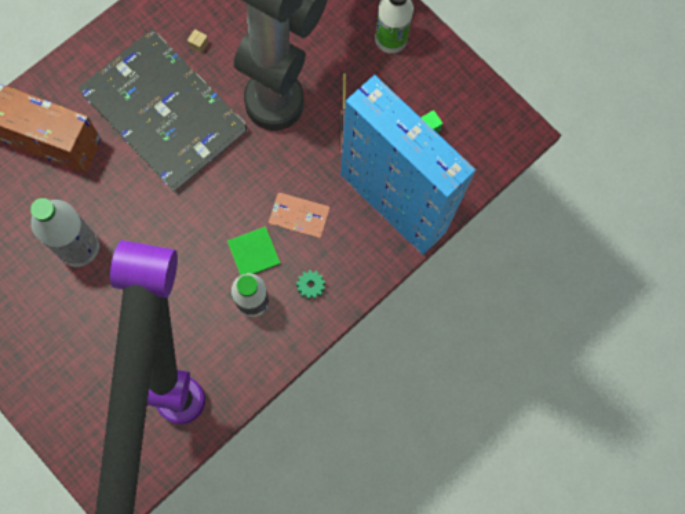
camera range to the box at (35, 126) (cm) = 134
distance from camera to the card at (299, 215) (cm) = 141
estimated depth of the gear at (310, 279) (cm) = 137
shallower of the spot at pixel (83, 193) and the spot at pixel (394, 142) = spot at pixel (394, 142)
